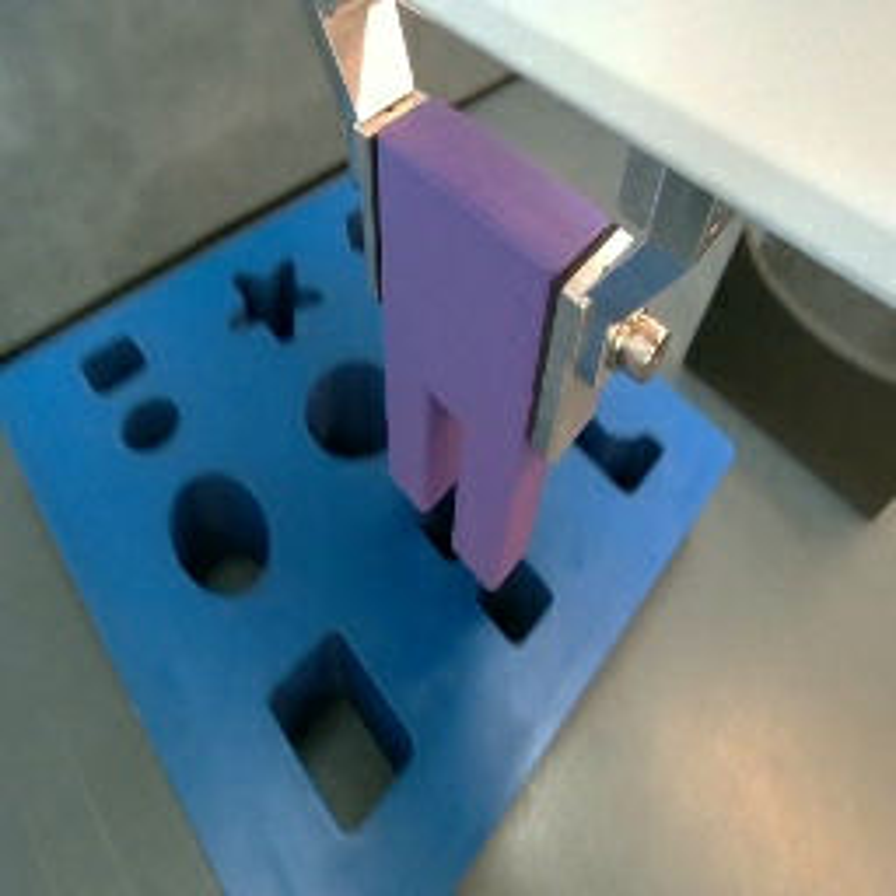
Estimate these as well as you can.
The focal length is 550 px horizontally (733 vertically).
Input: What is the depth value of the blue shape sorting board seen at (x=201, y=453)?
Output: 21.3 cm
